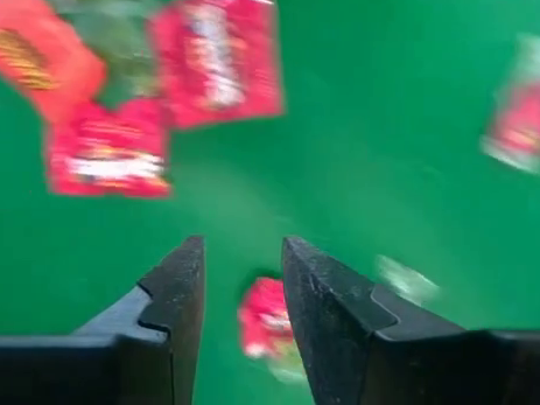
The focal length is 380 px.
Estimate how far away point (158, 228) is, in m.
0.275
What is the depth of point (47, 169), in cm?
26.7
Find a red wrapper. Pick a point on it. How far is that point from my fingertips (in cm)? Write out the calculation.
Where the fingertips would meet: pixel (251, 256), depth ≈ 10.9 cm
Red wrapper: pixel (12, 30), depth ≈ 22.9 cm
Forward = object depth - fingertip depth = 22.9 - 10.9 = 12.0 cm
Right of the fingertips ≈ -13.4 cm
Down from the fingertips ≈ -11.6 cm
Total distance = √(forward² + right² + down²) = √(12.0² + (-13.4)² + (-11.6)²) = 21.4 cm
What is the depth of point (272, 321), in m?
0.280
